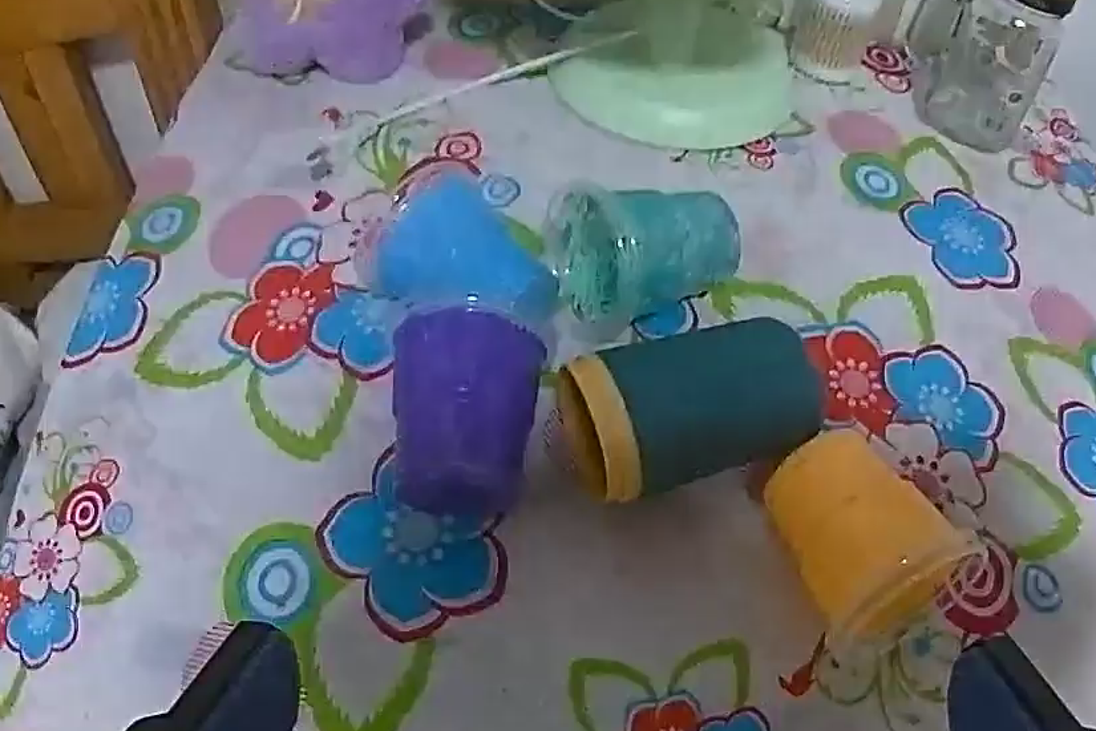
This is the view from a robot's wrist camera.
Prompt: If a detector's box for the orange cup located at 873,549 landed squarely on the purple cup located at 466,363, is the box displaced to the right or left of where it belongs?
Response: left

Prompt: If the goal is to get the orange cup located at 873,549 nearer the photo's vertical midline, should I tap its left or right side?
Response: right

